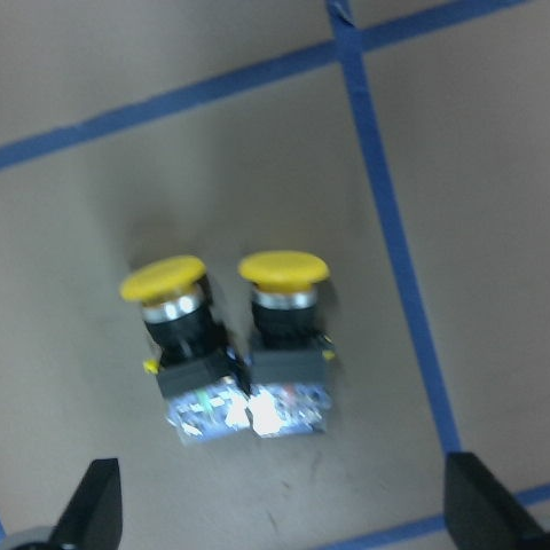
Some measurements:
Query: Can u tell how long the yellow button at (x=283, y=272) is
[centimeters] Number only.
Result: 3.8
